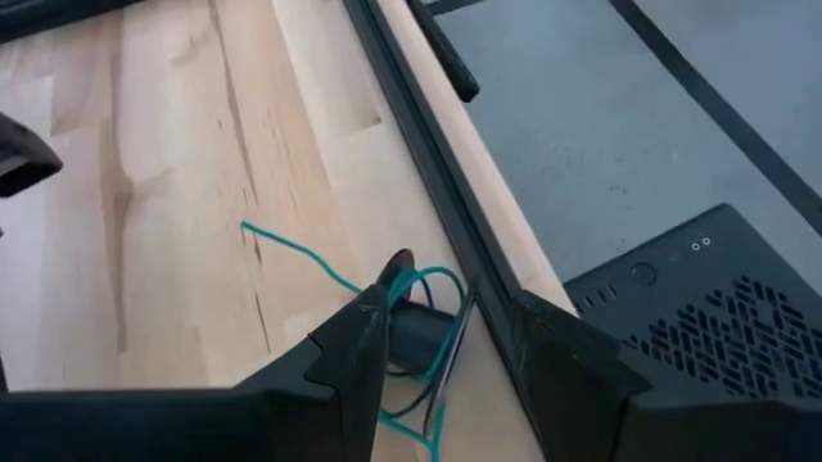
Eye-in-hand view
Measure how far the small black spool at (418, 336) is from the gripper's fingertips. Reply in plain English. From the end effector fingertips to the small black spool at (418, 336) it is 2.5 in.
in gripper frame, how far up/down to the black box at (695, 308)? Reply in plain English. The TCP, moving up or down in the gripper frame to center on the black box at (695, 308), needs to go 5.4 in down.
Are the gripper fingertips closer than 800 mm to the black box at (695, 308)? Yes.
